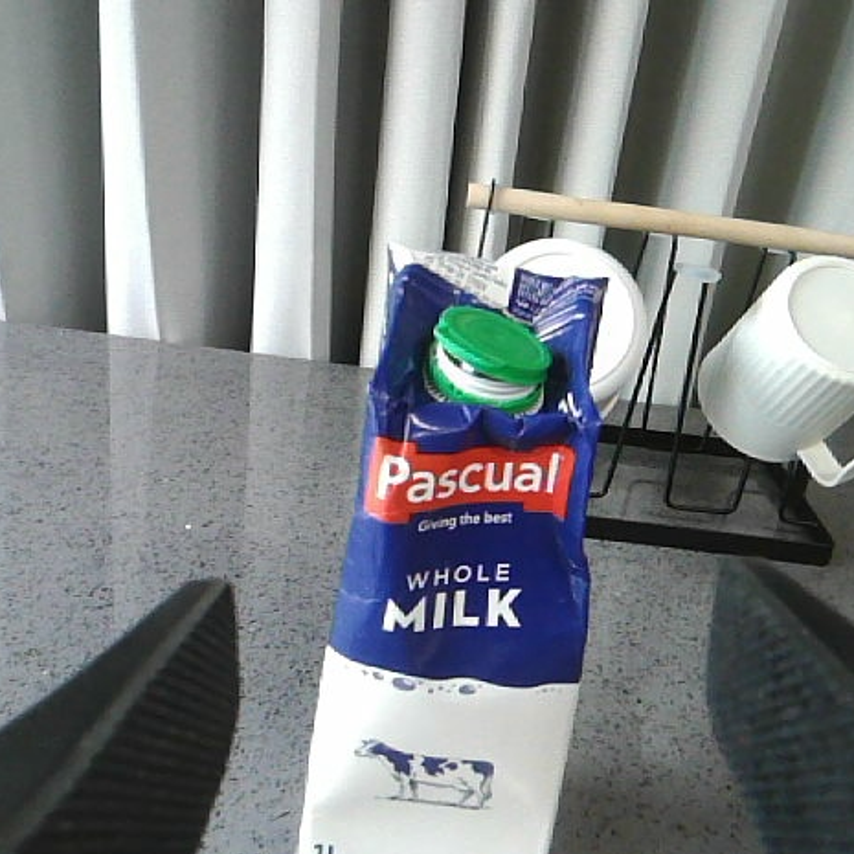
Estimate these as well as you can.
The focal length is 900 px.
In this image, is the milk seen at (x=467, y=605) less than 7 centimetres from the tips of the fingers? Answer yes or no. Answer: no
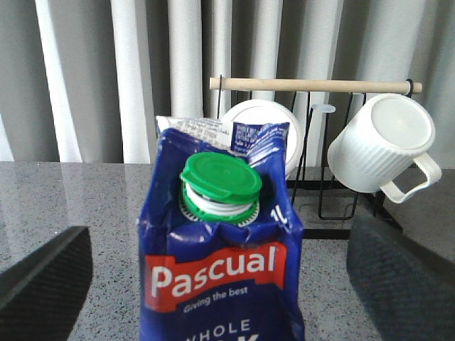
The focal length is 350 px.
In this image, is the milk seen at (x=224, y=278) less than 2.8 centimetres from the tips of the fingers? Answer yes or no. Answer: yes
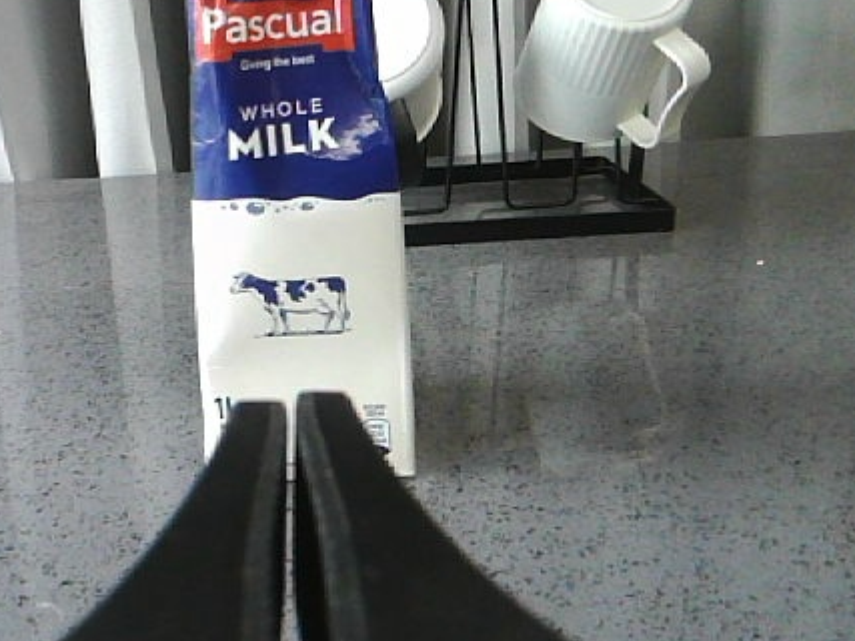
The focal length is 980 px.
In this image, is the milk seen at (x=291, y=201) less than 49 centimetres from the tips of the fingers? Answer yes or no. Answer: yes
